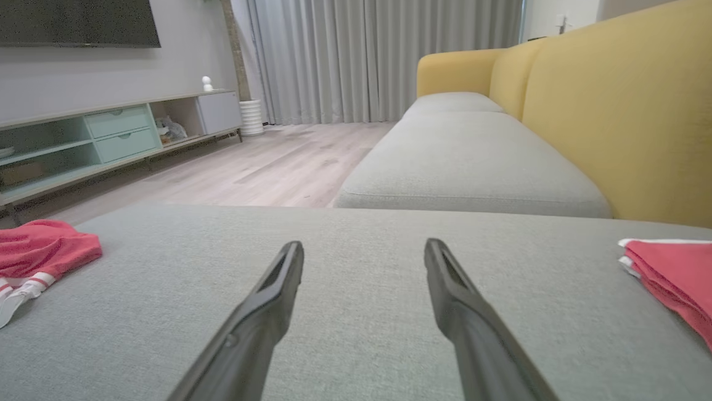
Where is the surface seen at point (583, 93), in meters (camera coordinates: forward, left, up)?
(0.785, -0.586, 0.276)

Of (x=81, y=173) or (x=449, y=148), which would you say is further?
(x=81, y=173)

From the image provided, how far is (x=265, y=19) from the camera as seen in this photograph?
362.7 centimetres

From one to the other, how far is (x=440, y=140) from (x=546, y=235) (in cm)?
57.6

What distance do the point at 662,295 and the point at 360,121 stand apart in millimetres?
3647

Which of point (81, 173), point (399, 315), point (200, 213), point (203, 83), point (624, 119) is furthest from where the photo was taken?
point (203, 83)

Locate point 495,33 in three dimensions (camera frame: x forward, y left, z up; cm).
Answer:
(308.0, -137.9, 164.7)

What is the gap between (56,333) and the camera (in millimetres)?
259

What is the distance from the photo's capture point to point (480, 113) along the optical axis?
1384mm

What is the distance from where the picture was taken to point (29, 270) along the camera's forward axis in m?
0.331

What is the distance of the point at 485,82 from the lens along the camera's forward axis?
8.132 ft

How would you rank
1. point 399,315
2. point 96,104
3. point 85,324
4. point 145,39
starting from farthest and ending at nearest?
point 145,39 → point 96,104 → point 85,324 → point 399,315

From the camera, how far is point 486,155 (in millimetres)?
731

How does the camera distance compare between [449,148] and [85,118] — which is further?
[85,118]

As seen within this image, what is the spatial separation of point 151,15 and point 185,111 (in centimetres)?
72.0

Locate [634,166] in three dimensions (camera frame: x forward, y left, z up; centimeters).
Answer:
(53.9, -50.7, 6.3)

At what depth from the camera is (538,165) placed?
680mm

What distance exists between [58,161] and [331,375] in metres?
2.462

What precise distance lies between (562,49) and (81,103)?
267.5cm

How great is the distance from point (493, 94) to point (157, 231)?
7.717 feet

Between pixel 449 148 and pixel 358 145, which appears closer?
pixel 449 148

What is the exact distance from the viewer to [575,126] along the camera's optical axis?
2.668 ft

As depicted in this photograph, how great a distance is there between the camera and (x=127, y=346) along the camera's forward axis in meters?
0.239
